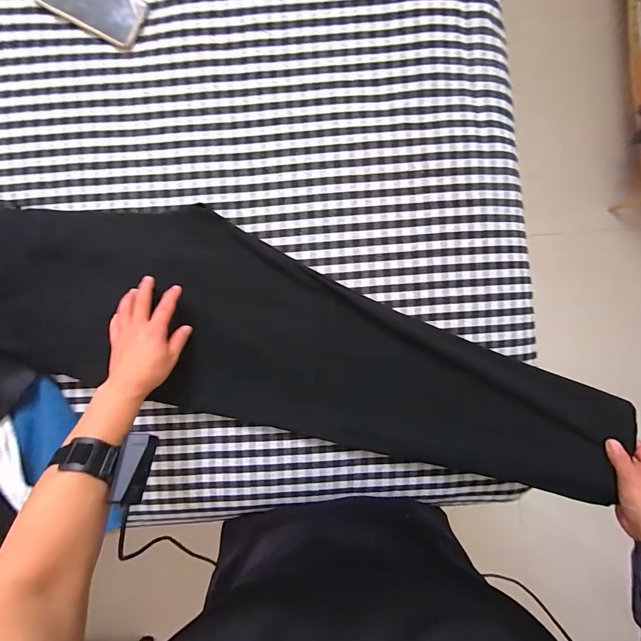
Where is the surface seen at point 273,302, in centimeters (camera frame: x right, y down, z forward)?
(-8.0, -3.1, 58.1)

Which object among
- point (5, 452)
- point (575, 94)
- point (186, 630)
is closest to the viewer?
point (186, 630)

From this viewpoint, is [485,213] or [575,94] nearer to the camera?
[485,213]

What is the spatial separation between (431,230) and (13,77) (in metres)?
0.689

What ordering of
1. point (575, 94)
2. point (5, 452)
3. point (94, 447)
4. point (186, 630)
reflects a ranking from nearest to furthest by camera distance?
1. point (186, 630)
2. point (94, 447)
3. point (5, 452)
4. point (575, 94)

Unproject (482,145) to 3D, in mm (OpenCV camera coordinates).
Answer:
(243, -265, 547)

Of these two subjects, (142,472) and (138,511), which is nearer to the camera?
(142,472)

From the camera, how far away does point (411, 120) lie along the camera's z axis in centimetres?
54.4

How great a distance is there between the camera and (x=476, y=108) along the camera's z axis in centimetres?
55.3

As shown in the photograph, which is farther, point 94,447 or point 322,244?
point 322,244

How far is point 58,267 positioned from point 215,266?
9.62 inches

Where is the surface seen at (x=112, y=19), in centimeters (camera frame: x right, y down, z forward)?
(-31.9, -45.9, 52.4)

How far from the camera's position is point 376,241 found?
543 millimetres

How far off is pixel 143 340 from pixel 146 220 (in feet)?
0.670

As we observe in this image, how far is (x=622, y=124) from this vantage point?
4.171 ft

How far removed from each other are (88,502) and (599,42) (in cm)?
199.1

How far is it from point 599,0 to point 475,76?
1314 millimetres

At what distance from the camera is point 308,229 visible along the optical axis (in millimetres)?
546

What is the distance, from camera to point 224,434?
0.544m

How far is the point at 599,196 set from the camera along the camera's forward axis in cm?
144.8

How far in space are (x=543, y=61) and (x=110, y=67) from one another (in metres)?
1.785

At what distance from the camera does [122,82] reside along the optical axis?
53.9 centimetres

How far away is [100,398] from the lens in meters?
0.412
